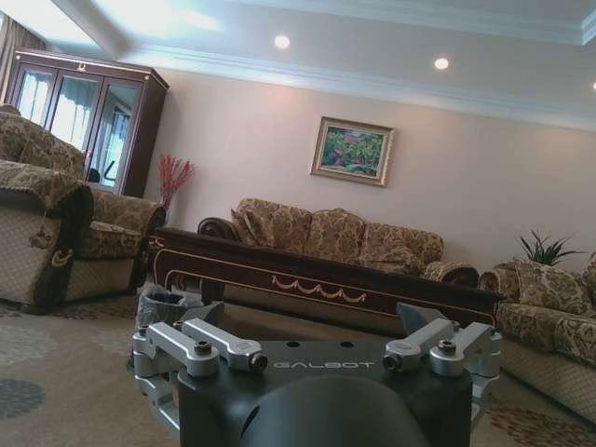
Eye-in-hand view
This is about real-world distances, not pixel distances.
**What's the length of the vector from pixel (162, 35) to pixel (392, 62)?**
About 8.1 ft

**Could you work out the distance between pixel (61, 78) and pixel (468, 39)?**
About 13.2 ft

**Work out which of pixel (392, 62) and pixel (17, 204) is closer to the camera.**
Pixel (17, 204)

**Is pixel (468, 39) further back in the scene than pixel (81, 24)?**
Nope

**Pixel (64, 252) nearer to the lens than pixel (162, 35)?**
Yep

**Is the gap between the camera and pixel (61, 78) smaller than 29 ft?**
Yep

